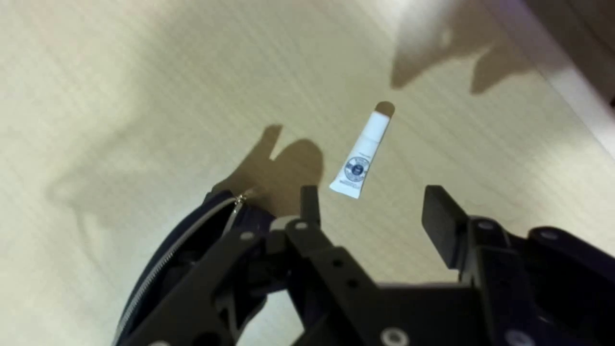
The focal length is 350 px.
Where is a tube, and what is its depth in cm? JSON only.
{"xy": [363, 155], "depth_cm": 27.6}
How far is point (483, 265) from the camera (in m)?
0.097
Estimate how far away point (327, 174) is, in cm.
28.2
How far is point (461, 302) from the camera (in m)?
0.091
